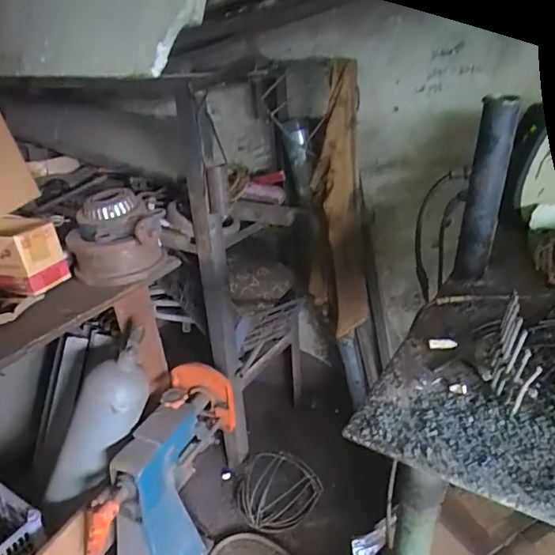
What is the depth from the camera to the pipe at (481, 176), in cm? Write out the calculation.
Edge pixels: (503, 95), (470, 280)
Physical span parallel to the image plane ~ 29.1 cm
Span in the image = sqrt((503 - 470)**2 + (280 - 95)**2) = 188 px
Focal length ~ 510 px
Distance = focal length * physical span / span in the image = 510 * 29.1 / 188 = 78.9 cm
